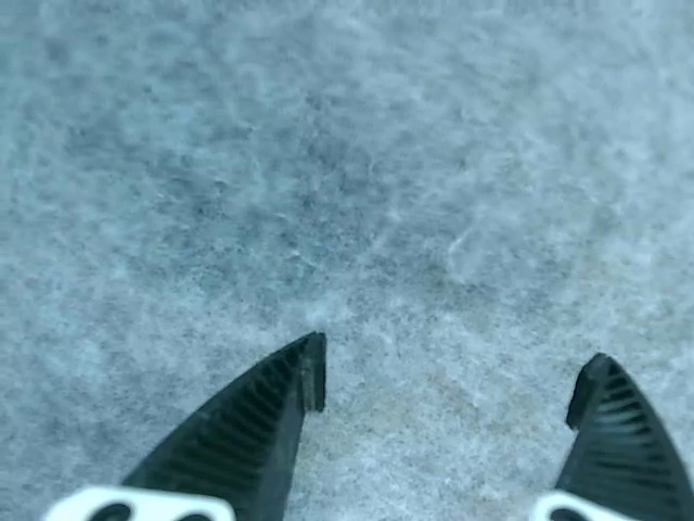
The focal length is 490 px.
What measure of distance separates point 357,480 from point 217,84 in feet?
0.356

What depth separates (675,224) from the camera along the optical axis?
12.2 cm

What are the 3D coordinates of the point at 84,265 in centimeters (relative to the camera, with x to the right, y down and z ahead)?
(-6.7, 0.1, 11.9)

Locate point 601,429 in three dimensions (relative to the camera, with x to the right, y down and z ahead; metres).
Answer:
(0.045, 0.031, 0.090)

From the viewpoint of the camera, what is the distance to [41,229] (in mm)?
118

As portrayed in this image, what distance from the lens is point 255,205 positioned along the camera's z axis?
0.118m

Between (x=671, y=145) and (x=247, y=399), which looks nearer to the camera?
(x=247, y=399)

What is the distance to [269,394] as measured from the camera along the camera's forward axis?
0.325 ft

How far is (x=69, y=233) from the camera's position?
118 millimetres

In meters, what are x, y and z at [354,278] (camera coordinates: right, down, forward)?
(-0.001, 0.004, 0.123)

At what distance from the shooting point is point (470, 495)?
13.9 cm

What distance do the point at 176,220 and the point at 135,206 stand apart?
0.033 feet

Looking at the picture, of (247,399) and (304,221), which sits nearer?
(247,399)

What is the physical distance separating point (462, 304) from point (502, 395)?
0.029 meters

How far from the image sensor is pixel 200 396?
0.127 m

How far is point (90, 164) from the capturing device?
0.115m

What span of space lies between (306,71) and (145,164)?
0.143 feet

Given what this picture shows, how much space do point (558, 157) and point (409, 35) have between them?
0.149 feet

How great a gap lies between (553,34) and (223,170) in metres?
0.083

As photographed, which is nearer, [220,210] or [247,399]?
[247,399]

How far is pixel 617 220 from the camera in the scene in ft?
0.397
